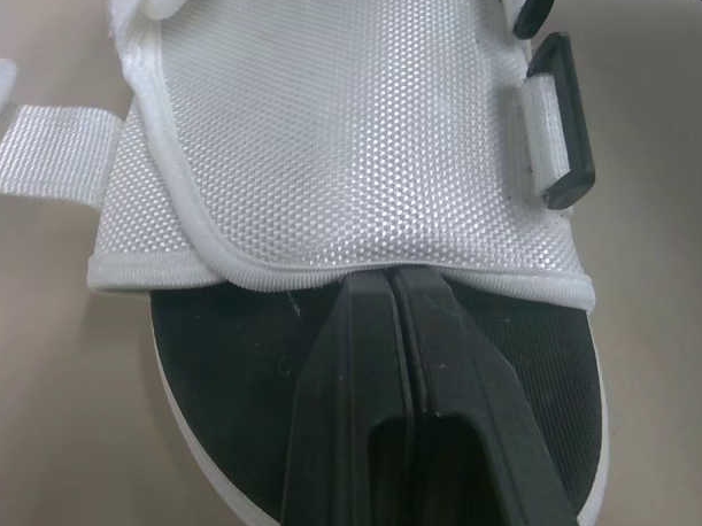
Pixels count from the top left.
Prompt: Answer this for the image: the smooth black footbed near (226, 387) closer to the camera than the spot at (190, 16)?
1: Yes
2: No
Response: 1

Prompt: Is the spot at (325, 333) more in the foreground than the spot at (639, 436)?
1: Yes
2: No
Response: 1

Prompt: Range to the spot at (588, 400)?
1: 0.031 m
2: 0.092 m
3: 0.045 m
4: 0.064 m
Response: 2

